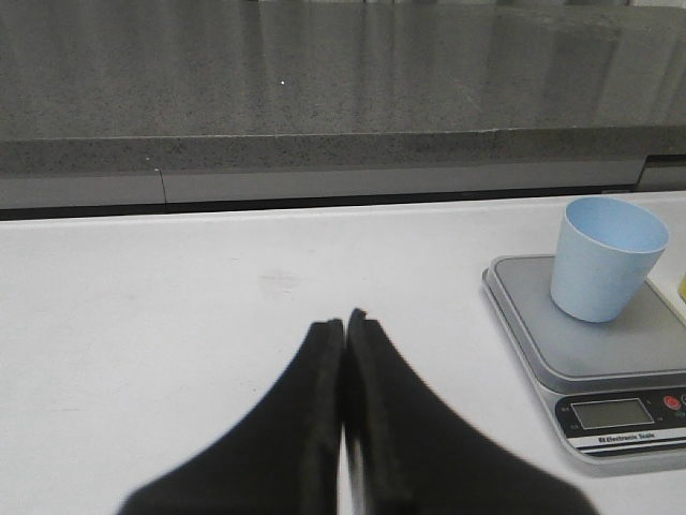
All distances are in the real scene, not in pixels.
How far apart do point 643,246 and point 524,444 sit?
0.589 ft

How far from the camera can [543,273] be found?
48.3 cm

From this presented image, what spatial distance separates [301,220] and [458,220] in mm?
182

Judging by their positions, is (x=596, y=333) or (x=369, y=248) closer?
(x=596, y=333)

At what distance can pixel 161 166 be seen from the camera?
564 millimetres

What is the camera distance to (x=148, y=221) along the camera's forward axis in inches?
23.18

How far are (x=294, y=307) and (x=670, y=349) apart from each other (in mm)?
310

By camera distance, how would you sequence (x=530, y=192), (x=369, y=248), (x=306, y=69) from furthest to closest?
(x=306, y=69) → (x=530, y=192) → (x=369, y=248)

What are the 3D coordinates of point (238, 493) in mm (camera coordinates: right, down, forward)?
(-12, 28, 58)

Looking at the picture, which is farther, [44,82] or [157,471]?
[44,82]

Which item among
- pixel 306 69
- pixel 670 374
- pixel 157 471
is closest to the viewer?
pixel 157 471

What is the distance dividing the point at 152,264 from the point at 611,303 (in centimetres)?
41.7

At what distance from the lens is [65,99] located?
2.021ft

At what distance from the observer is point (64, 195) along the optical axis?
58.1 centimetres

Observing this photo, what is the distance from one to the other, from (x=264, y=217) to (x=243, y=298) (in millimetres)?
138

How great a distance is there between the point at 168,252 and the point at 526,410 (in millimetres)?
369

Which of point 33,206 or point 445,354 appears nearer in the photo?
point 445,354

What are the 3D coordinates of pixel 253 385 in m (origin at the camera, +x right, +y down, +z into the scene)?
(-0.071, 0.119, 0.413)

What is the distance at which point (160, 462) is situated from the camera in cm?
35.8

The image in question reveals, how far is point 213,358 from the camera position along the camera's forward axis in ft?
1.421

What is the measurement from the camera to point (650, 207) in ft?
2.139

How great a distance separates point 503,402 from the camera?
16.04 inches

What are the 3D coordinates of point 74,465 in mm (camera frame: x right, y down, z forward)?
(-180, 155, 355)
